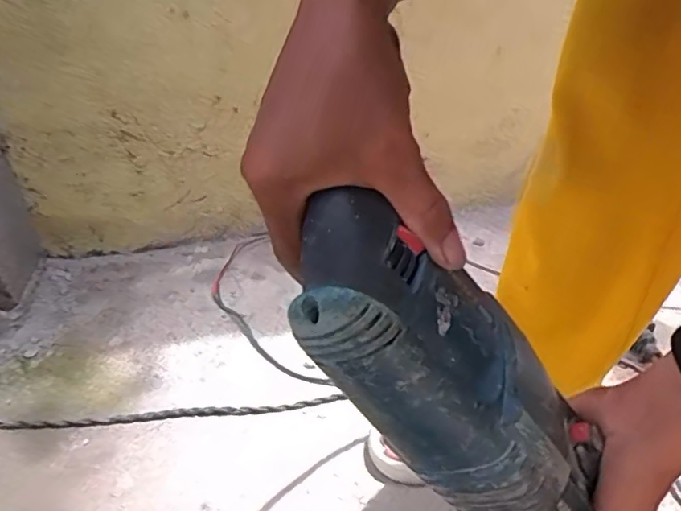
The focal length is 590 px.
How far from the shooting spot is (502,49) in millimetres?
1050

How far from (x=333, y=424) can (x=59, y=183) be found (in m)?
0.627

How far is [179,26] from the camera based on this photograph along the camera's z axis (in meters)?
0.877

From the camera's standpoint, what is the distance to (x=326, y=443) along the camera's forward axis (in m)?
0.688

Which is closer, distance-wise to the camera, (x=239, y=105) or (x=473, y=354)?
(x=473, y=354)

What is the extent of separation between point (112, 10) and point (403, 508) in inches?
30.69

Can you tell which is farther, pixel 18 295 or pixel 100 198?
pixel 100 198

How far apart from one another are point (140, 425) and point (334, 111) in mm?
586

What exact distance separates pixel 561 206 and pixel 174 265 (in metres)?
0.731

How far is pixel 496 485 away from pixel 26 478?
57.6cm

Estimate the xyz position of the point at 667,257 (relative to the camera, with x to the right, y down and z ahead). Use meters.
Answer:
(0.272, 0.002, 0.497)

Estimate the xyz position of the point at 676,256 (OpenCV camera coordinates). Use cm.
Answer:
(28.0, 0.1, 49.8)

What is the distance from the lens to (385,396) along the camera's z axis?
0.262m

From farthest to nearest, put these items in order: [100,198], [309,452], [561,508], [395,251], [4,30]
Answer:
[100,198], [4,30], [309,452], [561,508], [395,251]

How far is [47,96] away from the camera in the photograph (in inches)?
35.19

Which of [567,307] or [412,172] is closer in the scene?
[412,172]

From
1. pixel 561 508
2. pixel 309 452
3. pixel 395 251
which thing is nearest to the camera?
pixel 395 251

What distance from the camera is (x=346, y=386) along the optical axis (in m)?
0.268

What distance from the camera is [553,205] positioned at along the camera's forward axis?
1.653 feet

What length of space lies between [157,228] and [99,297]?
17.6cm

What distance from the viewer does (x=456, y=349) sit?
0.269 metres

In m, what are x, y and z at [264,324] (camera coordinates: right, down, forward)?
(-0.114, 0.104, 0.874)

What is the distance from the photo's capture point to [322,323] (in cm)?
23.8
